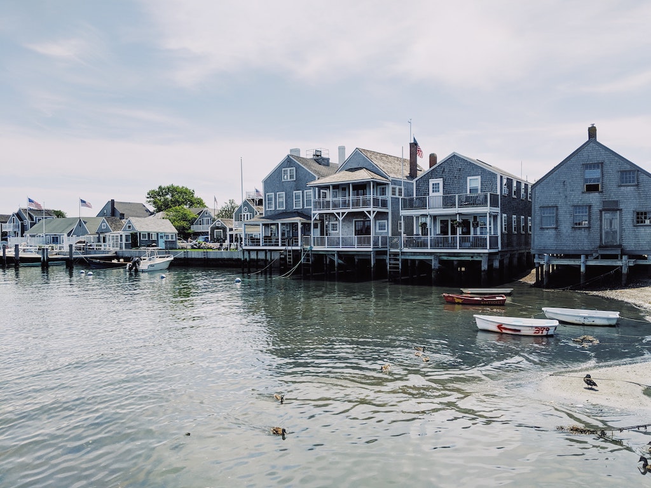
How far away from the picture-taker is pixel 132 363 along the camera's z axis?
17.5 metres

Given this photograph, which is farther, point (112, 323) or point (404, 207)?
point (404, 207)

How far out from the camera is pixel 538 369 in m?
15.8

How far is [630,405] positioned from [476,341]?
25.1 feet

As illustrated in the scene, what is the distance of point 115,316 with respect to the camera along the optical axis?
27469mm

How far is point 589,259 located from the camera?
114 ft

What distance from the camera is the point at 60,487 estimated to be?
927 cm

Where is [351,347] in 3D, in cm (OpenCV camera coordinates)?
(106, 416, 1933)

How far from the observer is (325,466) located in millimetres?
9859

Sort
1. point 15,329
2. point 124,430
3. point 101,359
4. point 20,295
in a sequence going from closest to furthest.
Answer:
point 124,430, point 101,359, point 15,329, point 20,295

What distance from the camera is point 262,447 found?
35.0 feet

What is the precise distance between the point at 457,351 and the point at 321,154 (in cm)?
4405

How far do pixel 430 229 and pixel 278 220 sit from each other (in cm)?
1845

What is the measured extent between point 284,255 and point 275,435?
41543 millimetres

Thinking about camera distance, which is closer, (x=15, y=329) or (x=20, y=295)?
(x=15, y=329)

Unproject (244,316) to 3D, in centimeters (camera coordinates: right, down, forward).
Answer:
(-455, 405, 2694)

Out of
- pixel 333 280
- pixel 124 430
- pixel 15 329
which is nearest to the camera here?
pixel 124 430

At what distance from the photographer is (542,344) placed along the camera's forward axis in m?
19.1

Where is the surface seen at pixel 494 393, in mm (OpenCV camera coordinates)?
(4787, 4230, 13562)

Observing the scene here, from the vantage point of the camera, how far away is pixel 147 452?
10.6 metres

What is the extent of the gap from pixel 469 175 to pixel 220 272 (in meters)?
30.9

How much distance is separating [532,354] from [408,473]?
1015 cm

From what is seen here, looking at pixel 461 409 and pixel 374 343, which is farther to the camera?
pixel 374 343
